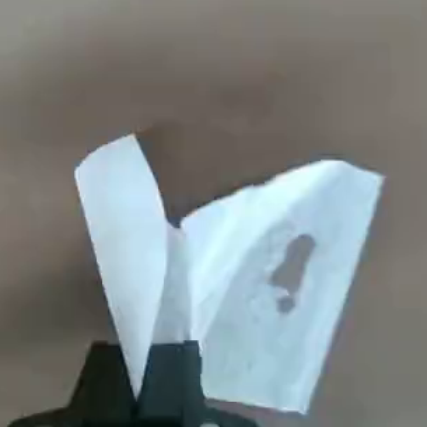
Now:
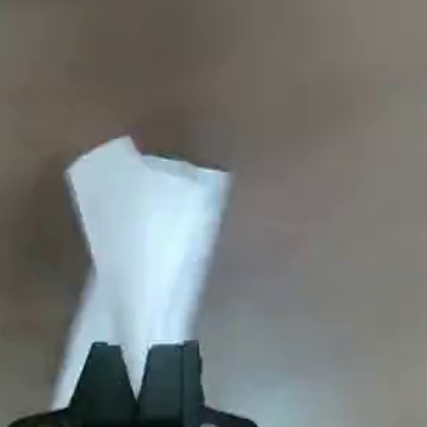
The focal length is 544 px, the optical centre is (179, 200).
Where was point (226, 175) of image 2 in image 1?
[379, 179]
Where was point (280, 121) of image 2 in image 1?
out of view
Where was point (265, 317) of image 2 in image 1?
[408, 327]
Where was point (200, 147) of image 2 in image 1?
[365, 150]
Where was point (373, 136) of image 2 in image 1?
out of view
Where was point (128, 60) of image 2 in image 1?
[313, 69]
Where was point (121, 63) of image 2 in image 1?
[307, 71]
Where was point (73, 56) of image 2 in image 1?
[269, 64]
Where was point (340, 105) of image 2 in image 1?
out of view
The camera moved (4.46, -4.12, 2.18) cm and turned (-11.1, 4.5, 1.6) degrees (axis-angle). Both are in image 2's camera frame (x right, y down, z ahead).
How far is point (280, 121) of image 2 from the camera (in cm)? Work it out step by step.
In image 1: out of view, so can't triangulate
Depth ≈ 17.2 cm
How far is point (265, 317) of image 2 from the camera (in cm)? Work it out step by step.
In image 1: (408, 327)
Lens distortion: small
Without the rotation = (408, 327) rotated by (11.1, -4.5, -1.6) degrees = (356, 212)
Disparity in y = 212 - 317 = -105 px
Pixels from centre = 212 - 200 = 12 px
Depth = (focal length · move down - pixels from centre · move ahead) / disparity = (544 · (-4.12) - 12 · 2.18) / (-105) = (-2241.28 - 26.16) / (-105) = -2267.44 / (-105) = 21.6 cm
